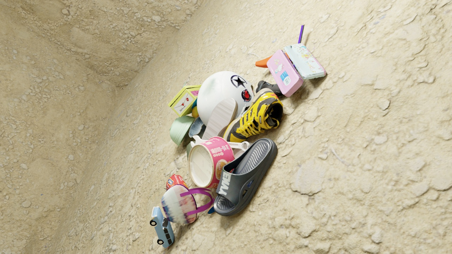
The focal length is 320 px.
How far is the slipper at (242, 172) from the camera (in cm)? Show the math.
Edge pixels: (263, 138), (219, 214)
True size parallel to the image plane ~ 25.4 cm
Size in pixels = sqrt((263 - 219)**2 + (214 - 138)**2) = 88 px
Depth = focal length * true size / size in pixels = 320 * 25.4 / 88 = 92.4 cm
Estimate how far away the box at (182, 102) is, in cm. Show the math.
Edge pixels: (200, 85), (175, 113)
True size parallel to the image plane ~ 17.1 cm
Size in pixels = sqrt((200 - 175)**2 + (113 - 85)**2) = 38 px
Depth = focal length * true size / size in pixels = 320 * 17.1 / 38 = 144.0 cm
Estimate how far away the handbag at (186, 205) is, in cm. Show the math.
Edge pixels: (161, 201), (213, 201)
True size parallel to the image plane ~ 17.3 cm
Size in pixels = 213 - 161 = 52 px
Depth = focal length * true size / size in pixels = 320 * 17.3 / 52 = 106.5 cm
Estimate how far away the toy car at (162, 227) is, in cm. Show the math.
Edge pixels: (153, 206), (168, 246)
True size parallel to the image plane ~ 14.2 cm
Size in pixels = sqrt((168 - 153)**2 + (246 - 206)**2) = 43 px
Depth = focal length * true size / size in pixels = 320 * 14.2 / 43 = 105.7 cm
